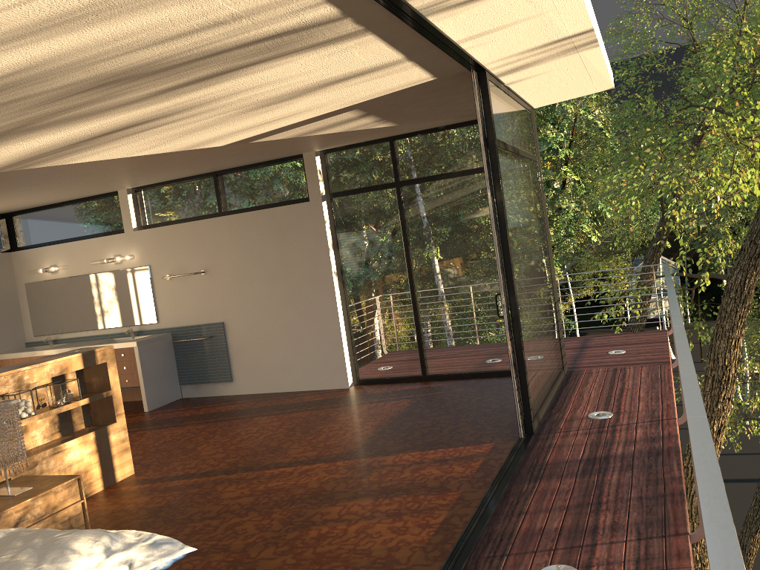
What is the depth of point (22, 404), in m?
4.135
